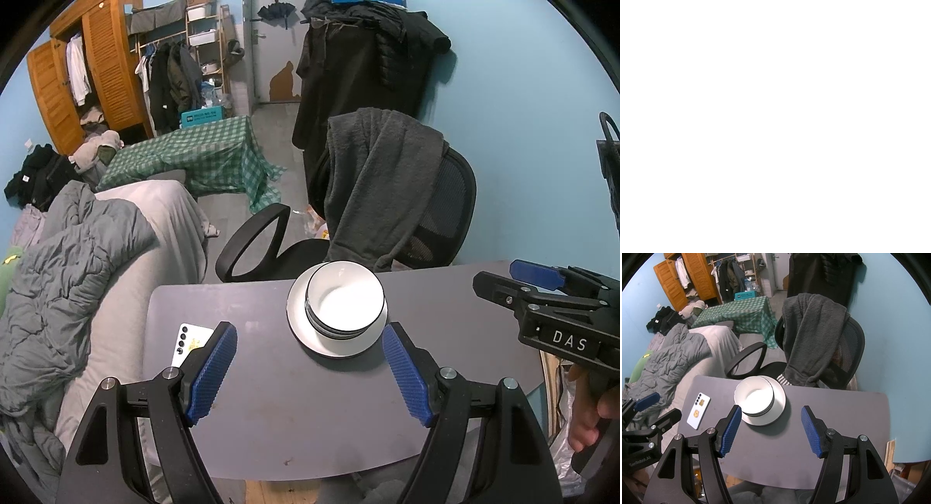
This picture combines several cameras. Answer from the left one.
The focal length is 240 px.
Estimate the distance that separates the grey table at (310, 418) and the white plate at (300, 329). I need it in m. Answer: 0.147
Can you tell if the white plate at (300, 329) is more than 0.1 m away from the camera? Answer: yes
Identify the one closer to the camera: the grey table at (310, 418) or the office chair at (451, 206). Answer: grey table
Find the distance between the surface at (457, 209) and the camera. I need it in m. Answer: 0.448
